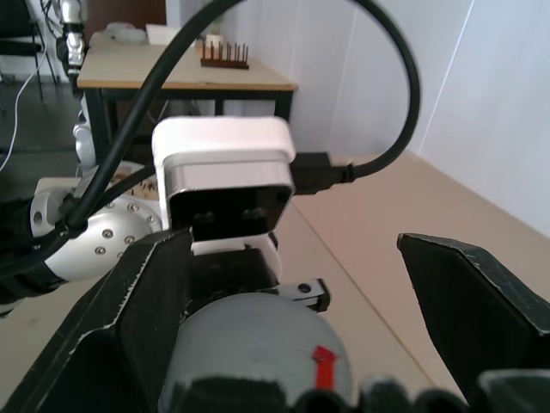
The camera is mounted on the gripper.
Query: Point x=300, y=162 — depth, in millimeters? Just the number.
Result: 139
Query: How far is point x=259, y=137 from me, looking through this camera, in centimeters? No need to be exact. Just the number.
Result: 12
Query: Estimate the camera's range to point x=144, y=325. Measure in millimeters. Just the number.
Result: 66
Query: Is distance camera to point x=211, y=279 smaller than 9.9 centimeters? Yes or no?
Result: no
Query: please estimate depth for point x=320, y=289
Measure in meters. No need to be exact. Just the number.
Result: 0.15
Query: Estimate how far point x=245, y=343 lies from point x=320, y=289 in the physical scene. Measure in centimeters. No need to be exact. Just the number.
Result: 6
